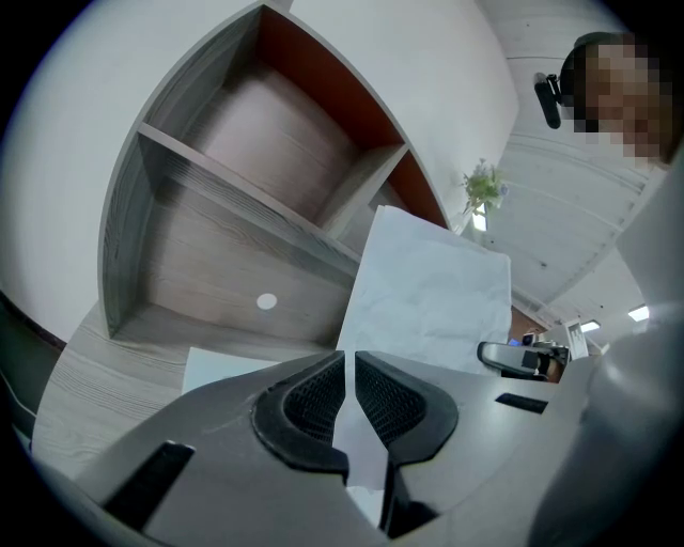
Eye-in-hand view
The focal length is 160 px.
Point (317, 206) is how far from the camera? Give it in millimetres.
Maybe 335mm.
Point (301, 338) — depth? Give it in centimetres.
50.6cm or so.
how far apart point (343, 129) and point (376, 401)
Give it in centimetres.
About 42.1cm, straight-line.
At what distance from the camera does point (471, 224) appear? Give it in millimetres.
It's 2649mm away.
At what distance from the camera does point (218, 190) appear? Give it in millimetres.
Looks like 220mm.
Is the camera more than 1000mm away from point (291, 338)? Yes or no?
No
